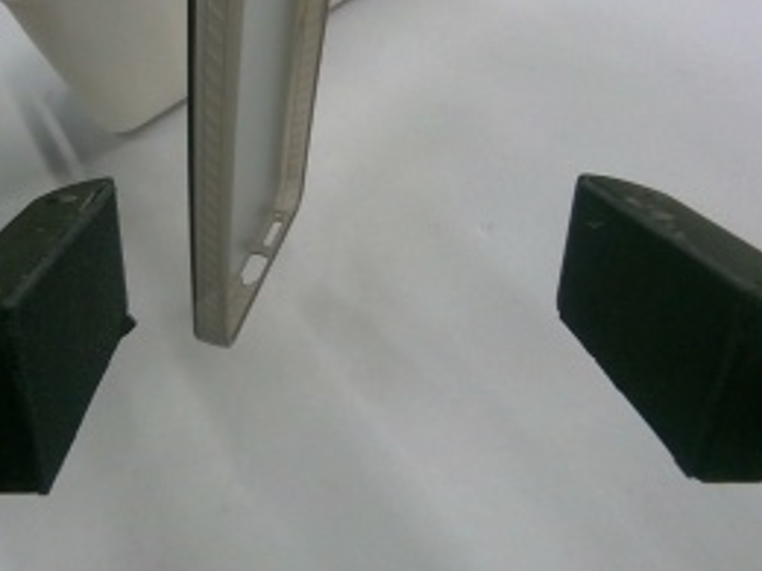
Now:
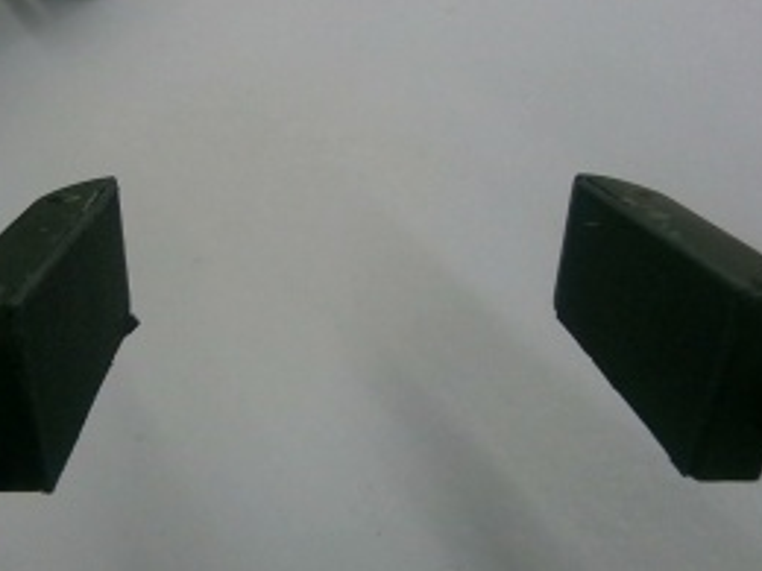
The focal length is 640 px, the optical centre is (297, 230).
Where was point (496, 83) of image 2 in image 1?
[532, 332]
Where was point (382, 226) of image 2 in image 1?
[410, 500]
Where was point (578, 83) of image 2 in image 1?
hidden
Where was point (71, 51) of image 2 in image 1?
hidden
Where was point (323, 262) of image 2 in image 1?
[349, 535]
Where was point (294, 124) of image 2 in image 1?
[322, 348]
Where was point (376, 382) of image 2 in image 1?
out of view
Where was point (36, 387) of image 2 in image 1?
on the gripper
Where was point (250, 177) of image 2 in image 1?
[276, 409]
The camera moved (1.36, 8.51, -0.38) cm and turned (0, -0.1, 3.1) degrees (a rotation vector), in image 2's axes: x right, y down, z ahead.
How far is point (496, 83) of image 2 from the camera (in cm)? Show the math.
Same point in image 1: (532, 332)
Lens distortion: small
With the camera's turn undone = (532, 332) rotated by (0, 0.1, -3.1) degrees = (538, 319)
Parallax in y = 319 - 83 = 236 px
Pixels from centre = 319 - 230 = 89 px
Depth = (focal length * move down - pixels from centre * move ahead) / parallax = (640 * 8.51 - 89 * (-0.38)) / 236 = (5446.4 - (-33.82)) / 236 = 5480.22 / 236 = 23.2 cm
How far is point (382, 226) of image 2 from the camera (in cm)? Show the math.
Same point in image 1: (410, 500)
Lens distortion: small
With the camera's turn undone = (410, 500) rotated by (0, 0.1, -3.1) degrees = (426, 494)
Parallax in y = 494 - 226 = 268 px
Pixels from centre = 494 - 230 = 264 px
Depth = (focal length * move down - pixels from centre * move ahead) / parallax = (640 * 8.51 - 264 * (-0.38)) / 268 = (5446.4 - (-100.32)) / 268 = 5546.72 / 268 = 20.7 cm
